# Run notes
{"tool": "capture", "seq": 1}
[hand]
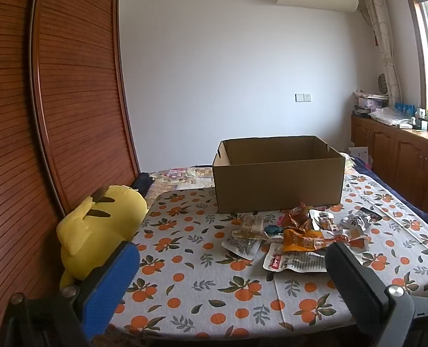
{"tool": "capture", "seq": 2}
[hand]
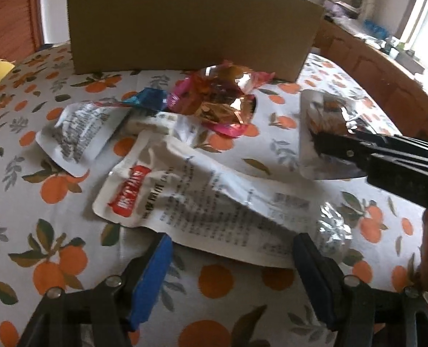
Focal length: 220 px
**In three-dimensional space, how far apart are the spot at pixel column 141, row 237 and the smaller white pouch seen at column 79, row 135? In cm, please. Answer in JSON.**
{"answer_cm": 9.5}

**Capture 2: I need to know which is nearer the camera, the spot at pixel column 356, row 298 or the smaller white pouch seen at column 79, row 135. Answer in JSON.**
{"answer": "spot at pixel column 356, row 298"}

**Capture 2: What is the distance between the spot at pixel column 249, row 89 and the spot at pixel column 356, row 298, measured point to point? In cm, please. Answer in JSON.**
{"answer_cm": 19.5}

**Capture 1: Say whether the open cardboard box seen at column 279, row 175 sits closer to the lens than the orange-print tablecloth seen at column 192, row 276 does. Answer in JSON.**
{"answer": false}

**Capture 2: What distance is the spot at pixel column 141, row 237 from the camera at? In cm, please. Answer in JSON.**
{"answer_cm": 12.4}

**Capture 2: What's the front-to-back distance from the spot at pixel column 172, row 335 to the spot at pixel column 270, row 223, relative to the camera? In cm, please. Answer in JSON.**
{"answer_cm": 3.2}

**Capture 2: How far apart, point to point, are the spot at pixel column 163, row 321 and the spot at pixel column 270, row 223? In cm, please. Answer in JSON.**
{"answer_cm": 8.3}

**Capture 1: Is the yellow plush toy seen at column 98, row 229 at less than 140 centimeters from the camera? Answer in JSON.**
{"answer": true}

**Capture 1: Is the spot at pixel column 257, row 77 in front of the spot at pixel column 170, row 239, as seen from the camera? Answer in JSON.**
{"answer": false}

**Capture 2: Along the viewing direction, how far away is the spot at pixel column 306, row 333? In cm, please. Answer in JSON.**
{"answer_cm": 9.6}

